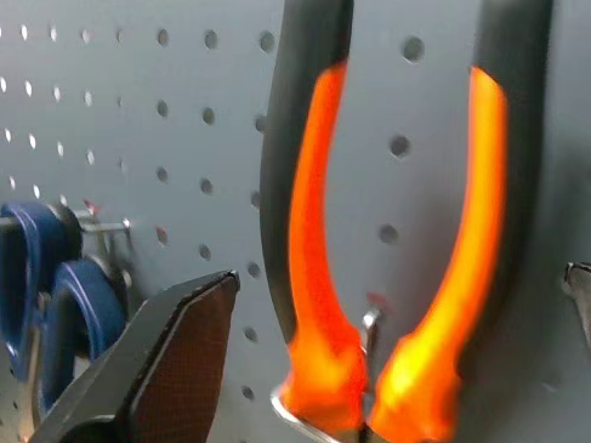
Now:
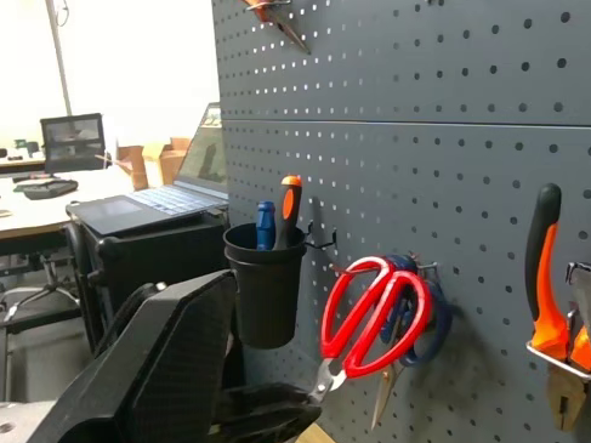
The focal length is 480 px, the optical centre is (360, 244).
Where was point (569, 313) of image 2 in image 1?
[368, 318]
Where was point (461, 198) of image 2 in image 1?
[165, 83]
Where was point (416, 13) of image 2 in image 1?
out of view
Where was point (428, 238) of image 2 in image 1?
[113, 172]
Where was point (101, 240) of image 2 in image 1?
out of view
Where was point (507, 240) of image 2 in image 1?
[249, 168]
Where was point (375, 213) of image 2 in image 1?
[26, 128]
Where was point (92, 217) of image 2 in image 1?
out of view
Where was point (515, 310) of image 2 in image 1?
[266, 311]
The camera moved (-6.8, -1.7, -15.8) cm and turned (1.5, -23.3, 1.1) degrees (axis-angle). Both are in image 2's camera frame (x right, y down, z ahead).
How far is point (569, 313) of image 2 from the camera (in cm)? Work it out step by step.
In image 1: (368, 318)
Lens distortion: small
With the camera's turn undone = (368, 318) rotated by (-1.5, 23.3, -1.1) degrees = (579, 337)
Disparity in y = 337 - 313 = 24 px
Pixels from centre = 337 - 244 = 93 px
Depth = (focal length * move down - pixels from centre * move ahead) / disparity = (480 * (-1.7) - 93 * (-15.8)) / 24 = (-816 - (-1469.4)) / 24 = 653.4 / 24 = 27.2 cm
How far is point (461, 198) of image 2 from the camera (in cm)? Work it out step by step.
In image 1: (165, 83)
Lens distortion: small
With the camera's turn undone = (165, 83) rotated by (-1.5, 23.3, -1.1) degrees = (368, 110)
Disparity in x = 368 - 461 = -93 px
Pixels from centre = 368 - 360 = 8 px
Depth = (focal length * move right - pixels from centre * move ahead) / disparity = (480 * (-6.8) - 8 * (-15.8)) / (-93) = (-3264 - (-126.4)) / (-93) = -3137.6 / (-93) = 33.7 cm
